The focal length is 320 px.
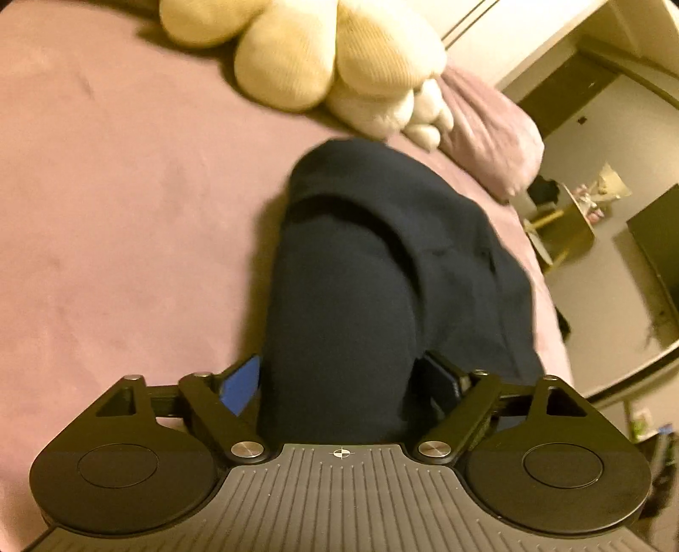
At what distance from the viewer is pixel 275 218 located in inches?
10.90

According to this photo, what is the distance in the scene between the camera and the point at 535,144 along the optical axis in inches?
27.87

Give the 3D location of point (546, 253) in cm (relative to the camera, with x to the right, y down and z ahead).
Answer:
(145.9, -19.3, 190.0)

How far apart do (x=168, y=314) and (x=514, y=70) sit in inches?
89.30

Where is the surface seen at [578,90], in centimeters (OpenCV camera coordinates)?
(246.0, -196.4, 212.9)

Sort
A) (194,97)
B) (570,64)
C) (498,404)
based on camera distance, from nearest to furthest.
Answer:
1. (498,404)
2. (194,97)
3. (570,64)

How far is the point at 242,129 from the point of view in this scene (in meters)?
0.32

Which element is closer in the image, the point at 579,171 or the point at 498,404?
the point at 498,404

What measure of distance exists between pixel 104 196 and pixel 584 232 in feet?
7.89

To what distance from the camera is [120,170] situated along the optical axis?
0.20 m

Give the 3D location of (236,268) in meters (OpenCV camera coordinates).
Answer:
(-0.077, -0.009, 0.225)

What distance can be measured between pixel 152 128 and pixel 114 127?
4.1cm

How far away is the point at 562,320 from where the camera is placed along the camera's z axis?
5.314ft

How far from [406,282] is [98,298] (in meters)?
0.18

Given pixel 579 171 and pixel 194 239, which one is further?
pixel 579 171

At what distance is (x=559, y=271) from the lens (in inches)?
73.47

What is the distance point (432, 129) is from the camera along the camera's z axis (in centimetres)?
60.3

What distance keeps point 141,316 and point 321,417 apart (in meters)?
0.13

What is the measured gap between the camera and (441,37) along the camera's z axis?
1.43 m

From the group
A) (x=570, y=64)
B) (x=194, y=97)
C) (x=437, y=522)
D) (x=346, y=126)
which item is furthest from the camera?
(x=570, y=64)

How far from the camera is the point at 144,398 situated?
0.241 ft

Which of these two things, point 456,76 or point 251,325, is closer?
point 251,325

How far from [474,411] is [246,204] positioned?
0.25m
